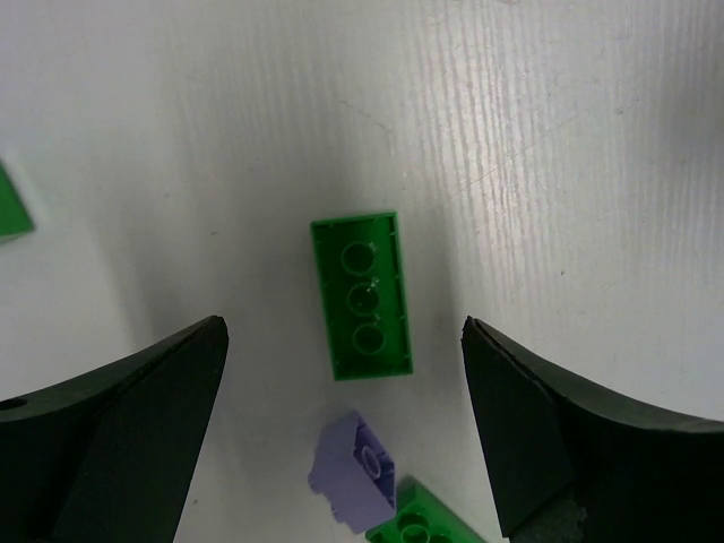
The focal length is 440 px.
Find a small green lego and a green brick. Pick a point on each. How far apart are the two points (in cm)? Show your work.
Small green lego: pixel (16, 223), depth ≈ 17.1 cm
Green brick: pixel (355, 248), depth ≈ 16.5 cm
Gap across the image ≈ 13.3 cm
Depth gap = 17.1 − 16.5 = 0.6 cm
Straight-line distance = √(gap across the image² + depth gap²) = √(13.3² + 0.6²) = 13.3 cm
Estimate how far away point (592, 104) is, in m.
0.156
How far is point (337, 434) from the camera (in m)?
0.183
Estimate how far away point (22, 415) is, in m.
0.067
